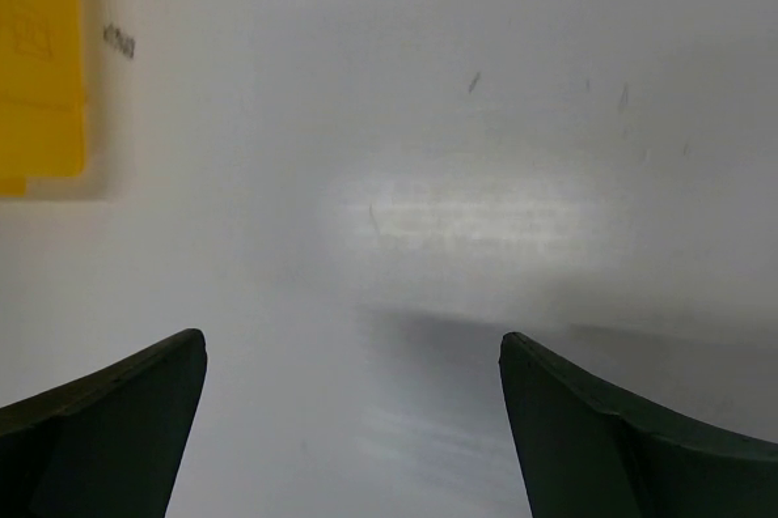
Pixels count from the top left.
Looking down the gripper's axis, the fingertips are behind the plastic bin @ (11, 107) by 0.146 metres.
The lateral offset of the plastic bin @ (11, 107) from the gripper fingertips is 0.175 metres to the left.
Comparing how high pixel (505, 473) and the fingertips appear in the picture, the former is lower.
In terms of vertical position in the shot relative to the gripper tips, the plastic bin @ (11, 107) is further up.
